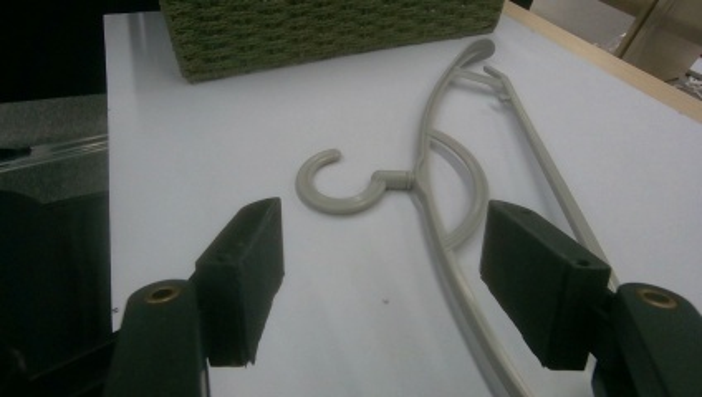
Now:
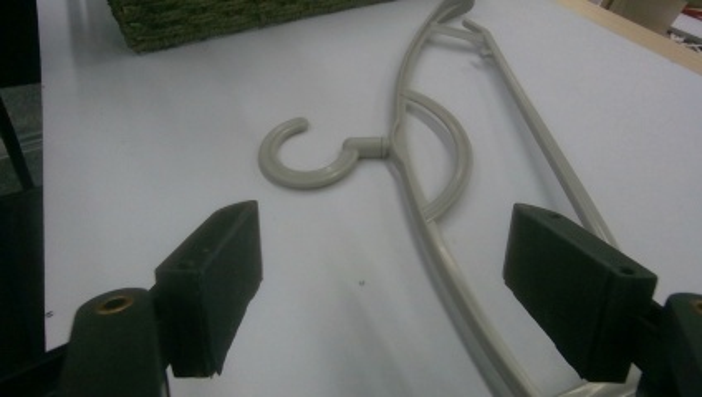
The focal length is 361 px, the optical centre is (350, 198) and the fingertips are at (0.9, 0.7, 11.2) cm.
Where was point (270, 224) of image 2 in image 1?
[305, 244]
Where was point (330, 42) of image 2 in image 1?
[361, 80]
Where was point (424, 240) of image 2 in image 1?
[442, 267]
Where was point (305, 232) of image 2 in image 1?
[336, 253]
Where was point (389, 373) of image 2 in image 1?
[408, 383]
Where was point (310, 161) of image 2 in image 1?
[342, 189]
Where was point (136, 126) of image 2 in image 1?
[188, 148]
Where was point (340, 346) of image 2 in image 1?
[364, 357]
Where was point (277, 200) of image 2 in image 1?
[311, 223]
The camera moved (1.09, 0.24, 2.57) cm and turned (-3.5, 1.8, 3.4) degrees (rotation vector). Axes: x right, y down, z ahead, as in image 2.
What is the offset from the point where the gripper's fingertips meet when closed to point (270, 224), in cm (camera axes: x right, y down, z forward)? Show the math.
In image 1: (305, 244)
Lens distortion: small
Without the rotation = (305, 244) rotated by (3.5, -1.8, -3.4) degrees = (296, 225)
Disparity in x = 296 − 270 = 26 px
Pixels from centre = 296 − 350 = -54 px
Depth = (focal length × move right − pixels from centre × move ahead) / disparity = (361 × 1.09 − (-54) × 2.57) / 26 = (393.49 − (-138.78)) / 26 = 532.27 / 26 = 20.5 cm
Right of the camera = (x − centre x) × depth / focal length = (270 − 350) × 20.5 / 361 = -4.5 cm
Down from the camera = (y − centre y) × depth / focal length = (224 − 198) × 20.5 / 361 = 1.5 cm
From the fingertips = (right, down, depth) − fingertips = (-4.5, 1.5, 20.5) − (0.9, 0.7, 11.2) = (-5.4, 0.8, 9.3) cm
Would the fingertips close on that exact spot? no
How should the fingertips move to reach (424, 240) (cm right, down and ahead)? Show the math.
In image 1: (442, 267)
Lens distortion: small
Without the rotation = (442, 267) rotated by (3.5, -1.8, -3.4) degrees = (432, 239)
Disparity in x = 432 − 424 = 8 px, too small to triangulate
Estimated depth ≈ 19.8 cm
Right of the camera = (x − centre x) × depth / focal length = (424 − 350) × 19.8 / 361 = 4.1 cm
Down from the camera = (y − centre y) × depth / focal length = (240 − 198) × 19.8 / 361 = 2.3 cm
From the fingertips = (right, down, depth) − fingertips = (4.1, 2.3, 19.8) − (0.9, 0.7, 11.2) = (3.2, 1.6, 8.6) cm
Would the fingertips close on that exact spot? no
